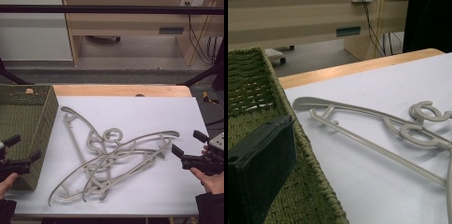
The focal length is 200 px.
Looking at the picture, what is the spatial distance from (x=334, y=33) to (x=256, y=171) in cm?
158.4

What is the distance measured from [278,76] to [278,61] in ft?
0.86

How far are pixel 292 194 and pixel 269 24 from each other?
1.30 meters

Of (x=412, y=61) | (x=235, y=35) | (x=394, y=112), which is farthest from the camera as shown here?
(x=235, y=35)

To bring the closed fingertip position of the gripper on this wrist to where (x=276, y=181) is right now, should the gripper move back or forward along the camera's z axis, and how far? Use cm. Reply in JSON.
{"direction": "back", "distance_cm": 2.9}

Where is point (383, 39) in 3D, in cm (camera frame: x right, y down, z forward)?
(39.0, -64.5, 177.0)

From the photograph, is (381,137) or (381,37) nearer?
(381,137)

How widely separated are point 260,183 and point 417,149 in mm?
292

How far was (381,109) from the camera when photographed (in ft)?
1.32

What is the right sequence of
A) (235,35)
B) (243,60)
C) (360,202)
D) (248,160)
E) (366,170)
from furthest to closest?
1. (235,35)
2. (243,60)
3. (366,170)
4. (360,202)
5. (248,160)

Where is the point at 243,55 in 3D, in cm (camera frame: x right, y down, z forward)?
(-14.8, -8.8, 33.4)

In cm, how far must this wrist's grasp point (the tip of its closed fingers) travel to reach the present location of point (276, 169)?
5.8

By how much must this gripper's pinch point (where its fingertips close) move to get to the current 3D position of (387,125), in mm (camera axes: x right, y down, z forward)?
(61, 17, 243)

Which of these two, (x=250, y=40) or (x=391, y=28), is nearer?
(x=250, y=40)

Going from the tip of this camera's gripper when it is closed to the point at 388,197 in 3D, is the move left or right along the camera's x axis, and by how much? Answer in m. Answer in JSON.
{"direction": "right", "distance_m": 0.040}

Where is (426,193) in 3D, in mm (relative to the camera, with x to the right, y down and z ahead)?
(115, 109, 257)

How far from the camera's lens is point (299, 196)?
253 millimetres

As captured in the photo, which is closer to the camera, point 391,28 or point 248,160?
point 248,160

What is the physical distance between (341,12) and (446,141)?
4.548 ft

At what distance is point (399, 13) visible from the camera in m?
1.63

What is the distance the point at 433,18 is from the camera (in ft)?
4.36

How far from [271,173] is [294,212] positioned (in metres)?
0.19

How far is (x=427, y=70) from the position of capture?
544 mm

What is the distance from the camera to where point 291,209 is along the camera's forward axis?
0.792 feet

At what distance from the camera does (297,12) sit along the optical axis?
4.416 feet

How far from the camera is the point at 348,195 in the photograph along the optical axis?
0.855ft

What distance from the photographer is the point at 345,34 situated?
1.56 meters
